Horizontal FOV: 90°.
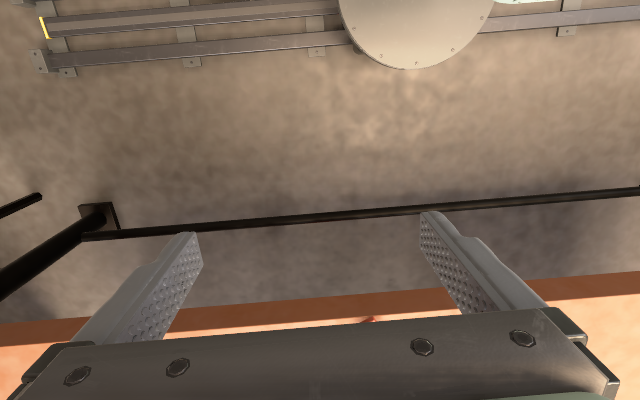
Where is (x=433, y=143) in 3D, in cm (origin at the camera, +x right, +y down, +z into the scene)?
(42.3, -21.1, 119.8)

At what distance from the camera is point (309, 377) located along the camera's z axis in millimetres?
62

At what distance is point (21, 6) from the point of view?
0.977 m

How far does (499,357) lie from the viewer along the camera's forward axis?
0.205 ft

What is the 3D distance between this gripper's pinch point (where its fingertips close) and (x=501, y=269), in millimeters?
86

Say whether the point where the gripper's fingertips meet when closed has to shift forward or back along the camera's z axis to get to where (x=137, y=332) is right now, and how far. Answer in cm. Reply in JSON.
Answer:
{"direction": "back", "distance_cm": 5.9}

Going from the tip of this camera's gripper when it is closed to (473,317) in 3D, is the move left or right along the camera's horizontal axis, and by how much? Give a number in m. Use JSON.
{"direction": "right", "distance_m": 0.040}

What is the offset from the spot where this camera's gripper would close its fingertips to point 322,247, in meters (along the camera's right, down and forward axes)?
(0.016, 0.179, 1.182)

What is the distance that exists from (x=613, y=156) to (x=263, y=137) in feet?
4.398

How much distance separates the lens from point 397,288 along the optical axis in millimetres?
1432

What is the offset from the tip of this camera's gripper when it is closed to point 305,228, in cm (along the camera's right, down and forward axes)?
(-5.4, 9.7, 114.8)

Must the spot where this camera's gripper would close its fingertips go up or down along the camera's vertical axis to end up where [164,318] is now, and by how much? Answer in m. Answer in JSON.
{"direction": "down", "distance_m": 0.025}

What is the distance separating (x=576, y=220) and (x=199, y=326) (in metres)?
1.503

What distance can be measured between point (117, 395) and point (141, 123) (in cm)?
127.0

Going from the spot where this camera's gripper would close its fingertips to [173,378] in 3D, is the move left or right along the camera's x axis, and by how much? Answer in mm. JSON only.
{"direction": "left", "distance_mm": 24}

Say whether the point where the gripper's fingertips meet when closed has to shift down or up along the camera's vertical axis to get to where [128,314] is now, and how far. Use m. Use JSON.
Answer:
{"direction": "down", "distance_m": 0.017}

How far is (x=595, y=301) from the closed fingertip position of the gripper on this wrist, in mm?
608

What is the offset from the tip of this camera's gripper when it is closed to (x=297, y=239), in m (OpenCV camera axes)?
(-0.088, 0.144, 1.165)

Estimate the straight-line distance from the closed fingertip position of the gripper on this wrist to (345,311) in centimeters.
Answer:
41.8

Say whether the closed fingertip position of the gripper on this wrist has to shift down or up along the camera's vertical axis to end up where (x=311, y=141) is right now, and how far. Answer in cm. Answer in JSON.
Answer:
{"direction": "up", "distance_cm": 23.5}
